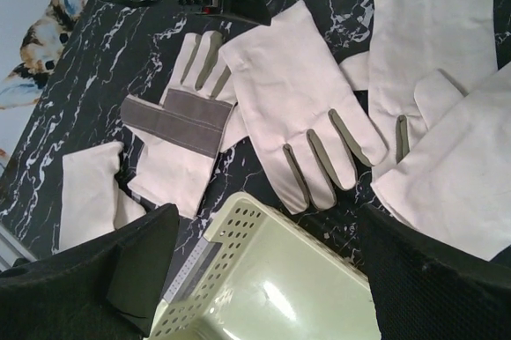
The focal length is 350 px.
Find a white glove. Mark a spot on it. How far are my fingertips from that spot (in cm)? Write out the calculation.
Where the fingertips would meet: pixel (267, 211), depth ≈ 14.9 cm
White glove: pixel (305, 118), depth ≈ 42.2 cm
Forward = object depth − fingertip depth = 42.2 − 14.9 = 27.3 cm
Right of the fingertips ≈ 4.1 cm
Down from the fingertips ≈ -7.7 cm
Total distance = √(forward² + right² + down²) = √(27.3² + 4.1² + (-7.7)²) = 28.7 cm
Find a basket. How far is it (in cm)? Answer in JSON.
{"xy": [276, 305], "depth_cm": 39.7}
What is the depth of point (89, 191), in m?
0.529
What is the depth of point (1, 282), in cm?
6.5
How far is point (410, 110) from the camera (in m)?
0.373
